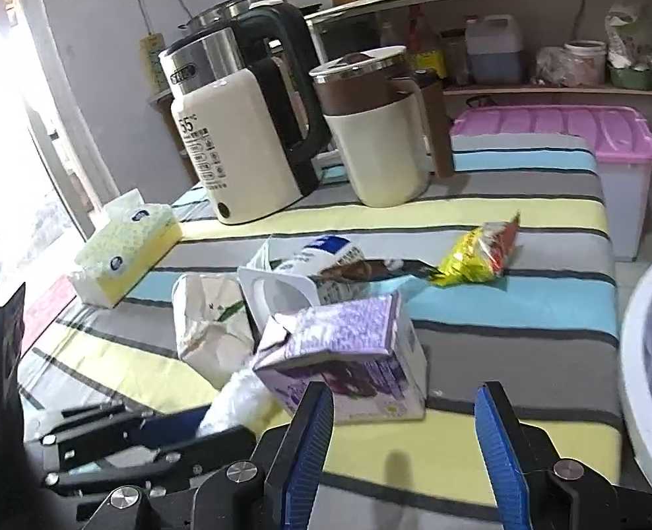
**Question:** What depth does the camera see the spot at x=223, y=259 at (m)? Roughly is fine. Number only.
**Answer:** 0.40

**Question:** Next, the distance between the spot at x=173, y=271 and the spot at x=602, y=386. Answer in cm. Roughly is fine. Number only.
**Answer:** 41

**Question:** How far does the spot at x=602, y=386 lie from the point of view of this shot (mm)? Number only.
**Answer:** 156

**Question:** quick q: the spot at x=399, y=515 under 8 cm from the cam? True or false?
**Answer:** False

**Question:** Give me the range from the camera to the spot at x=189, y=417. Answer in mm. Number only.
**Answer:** 208

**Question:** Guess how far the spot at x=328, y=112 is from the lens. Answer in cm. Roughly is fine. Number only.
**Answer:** 34

